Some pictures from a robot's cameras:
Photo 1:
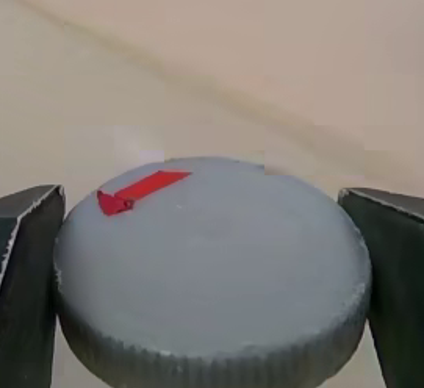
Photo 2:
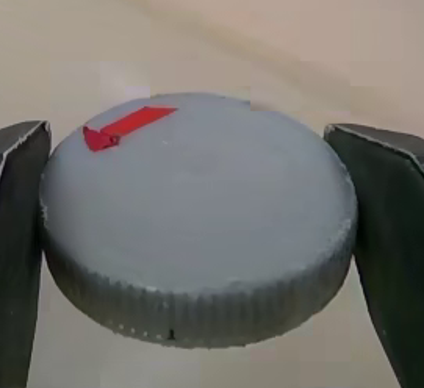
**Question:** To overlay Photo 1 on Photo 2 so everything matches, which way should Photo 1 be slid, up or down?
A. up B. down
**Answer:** A

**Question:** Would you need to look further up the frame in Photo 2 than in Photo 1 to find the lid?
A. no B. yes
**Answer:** B

